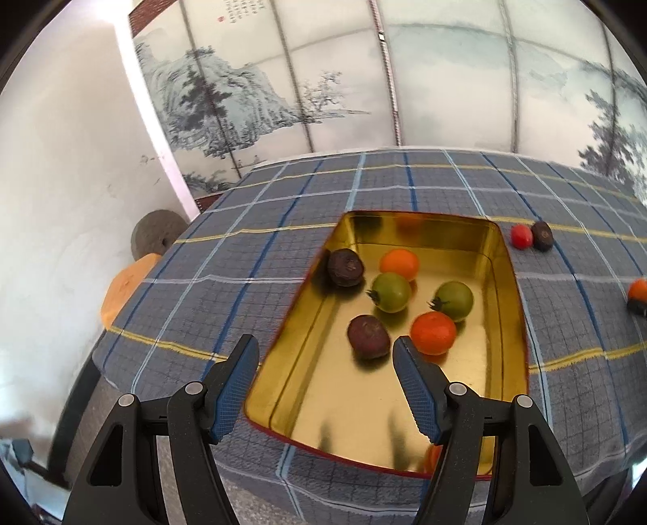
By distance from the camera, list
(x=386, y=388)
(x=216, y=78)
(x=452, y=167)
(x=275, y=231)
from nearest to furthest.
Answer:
(x=386, y=388), (x=275, y=231), (x=452, y=167), (x=216, y=78)

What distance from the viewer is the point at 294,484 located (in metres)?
0.130

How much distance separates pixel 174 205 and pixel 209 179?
1.178ft

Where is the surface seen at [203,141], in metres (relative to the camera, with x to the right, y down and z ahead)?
(-0.740, -0.806, 1.228)

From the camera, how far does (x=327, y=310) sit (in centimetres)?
24.1

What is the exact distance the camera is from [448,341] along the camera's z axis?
0.540 feet

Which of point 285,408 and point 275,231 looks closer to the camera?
point 285,408

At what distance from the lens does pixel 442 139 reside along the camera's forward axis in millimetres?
782

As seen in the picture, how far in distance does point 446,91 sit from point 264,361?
3.253 feet

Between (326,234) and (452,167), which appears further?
(452,167)

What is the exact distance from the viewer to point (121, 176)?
42.08 inches

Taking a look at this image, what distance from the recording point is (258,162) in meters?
1.284

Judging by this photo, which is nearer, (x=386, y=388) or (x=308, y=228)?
(x=386, y=388)

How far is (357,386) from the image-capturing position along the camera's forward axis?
0.595 feet

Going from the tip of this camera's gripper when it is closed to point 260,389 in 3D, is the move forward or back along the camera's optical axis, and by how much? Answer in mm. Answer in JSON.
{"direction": "forward", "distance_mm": 22}

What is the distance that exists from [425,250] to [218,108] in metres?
1.379

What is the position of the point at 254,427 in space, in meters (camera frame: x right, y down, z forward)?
(-0.043, 0.094, 0.127)

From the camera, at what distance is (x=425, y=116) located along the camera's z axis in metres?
0.741

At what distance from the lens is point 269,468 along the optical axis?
0.140 metres

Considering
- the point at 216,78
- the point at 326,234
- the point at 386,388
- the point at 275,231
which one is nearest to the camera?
the point at 386,388

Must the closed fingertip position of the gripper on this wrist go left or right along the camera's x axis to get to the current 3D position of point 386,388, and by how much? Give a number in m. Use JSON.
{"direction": "right", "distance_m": 0.048}

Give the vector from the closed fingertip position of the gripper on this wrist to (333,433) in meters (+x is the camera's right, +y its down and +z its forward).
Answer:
(0.007, 0.084, 0.026)

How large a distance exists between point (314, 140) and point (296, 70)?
38.3 centimetres

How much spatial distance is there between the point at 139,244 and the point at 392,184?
1.482 m

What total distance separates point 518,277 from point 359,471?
244mm

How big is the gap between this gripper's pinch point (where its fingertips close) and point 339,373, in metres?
0.080

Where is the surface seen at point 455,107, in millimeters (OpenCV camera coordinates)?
(483, -615, 673)
